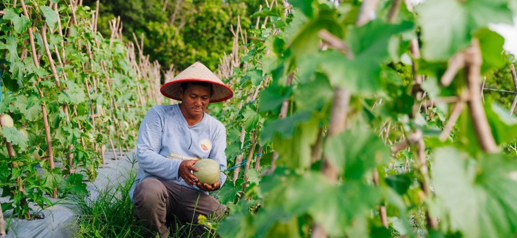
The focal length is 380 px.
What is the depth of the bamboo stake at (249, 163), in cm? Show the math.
Edge pixels: (256, 129), (242, 190)
Real span ≈ 37.6 cm
Span in the image = √((256 - 242)² + (190 - 129)²) = 63 px
Distance = focal length × real span / span in the image = 380 × 37.6 / 63 = 226.8 cm
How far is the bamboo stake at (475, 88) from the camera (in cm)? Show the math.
Edge pixels: (472, 39), (492, 153)
Real span ≈ 22.1 cm
Span in the image = √((492 - 472)² + (153 - 39)²) = 116 px
Distance = focal length × real span / span in the image = 380 × 22.1 / 116 = 72.4 cm
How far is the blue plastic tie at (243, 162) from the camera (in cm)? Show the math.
Edge pixels: (224, 171), (261, 153)
Real span ≈ 27.5 cm
Span in the image = √((261 - 224)² + (171 - 153)²) = 41 px
Distance = focal length × real span / span in the image = 380 × 27.5 / 41 = 254.9 cm
